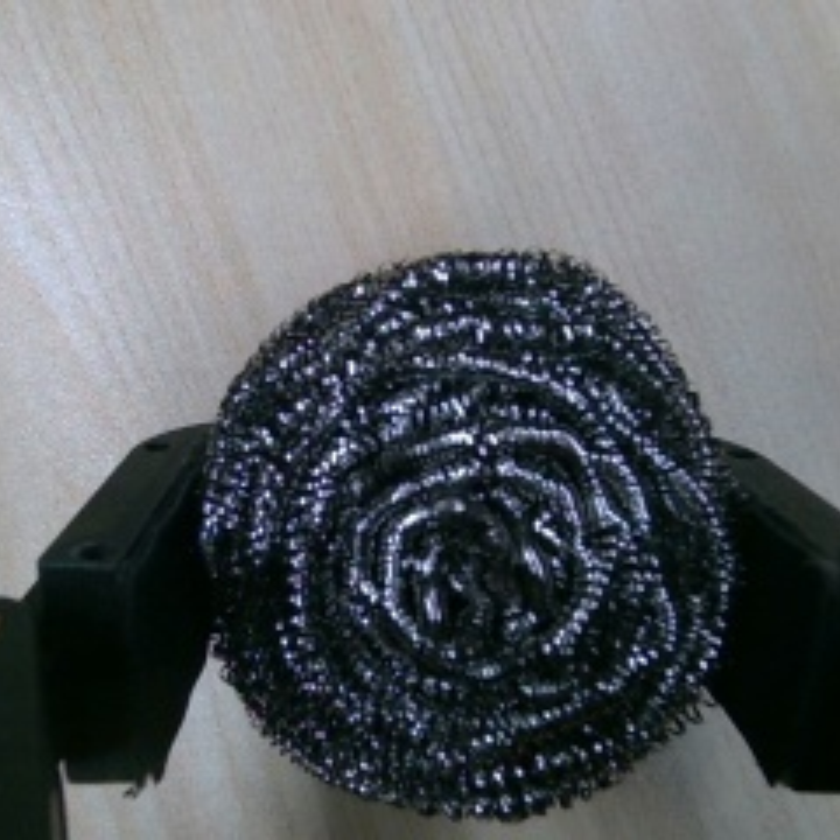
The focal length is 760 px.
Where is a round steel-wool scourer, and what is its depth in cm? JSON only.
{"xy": [470, 551], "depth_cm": 6.9}
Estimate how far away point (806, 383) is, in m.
0.110
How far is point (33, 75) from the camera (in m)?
0.115
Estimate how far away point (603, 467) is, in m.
0.068
